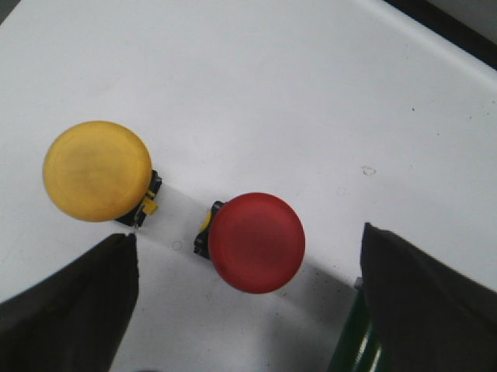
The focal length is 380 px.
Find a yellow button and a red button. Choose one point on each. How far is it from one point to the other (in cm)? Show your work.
Yellow button: pixel (97, 168), depth: about 14.2 cm
Red button: pixel (256, 234), depth: about 14.8 cm
Gap across the image: about 6.4 cm
Depth gap = 14.8 - 14.2 = 0.6 cm
Distance = sqrt(gap across the image^2 + depth gap^2) = sqrt(6.4^2 + 0.6^2) = 6.4 cm
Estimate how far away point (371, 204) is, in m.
0.241
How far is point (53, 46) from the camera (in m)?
0.224
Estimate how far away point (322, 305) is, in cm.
22.2
